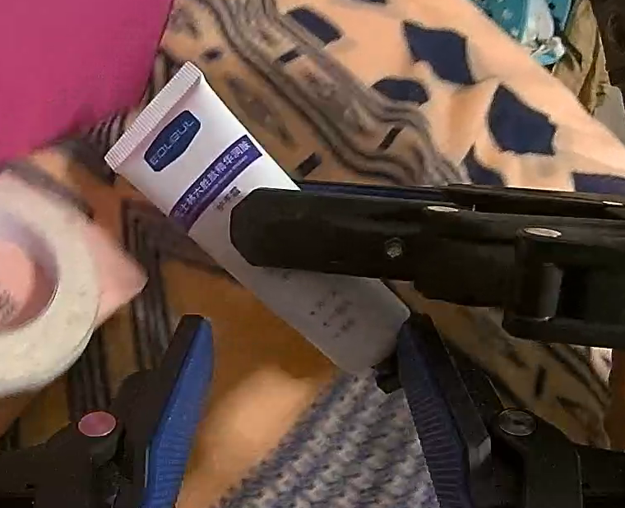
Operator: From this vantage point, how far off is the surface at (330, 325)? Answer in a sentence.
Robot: Seen from the camera, the surface at (330, 325) lies at a depth of 5.0 in.
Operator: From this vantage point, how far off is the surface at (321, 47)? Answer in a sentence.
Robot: Seen from the camera, the surface at (321, 47) lies at a depth of 9.7 in.
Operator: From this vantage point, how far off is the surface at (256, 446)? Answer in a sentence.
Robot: Seen from the camera, the surface at (256, 446) lies at a depth of 5.3 in.
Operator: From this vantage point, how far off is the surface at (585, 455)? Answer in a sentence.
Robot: Seen from the camera, the surface at (585, 455) lies at a depth of 2.9 in.
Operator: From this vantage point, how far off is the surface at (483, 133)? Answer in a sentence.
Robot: Seen from the camera, the surface at (483, 133) lies at a depth of 10.0 in.
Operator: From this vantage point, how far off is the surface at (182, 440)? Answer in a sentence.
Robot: Seen from the camera, the surface at (182, 440) lies at a depth of 3.6 in.
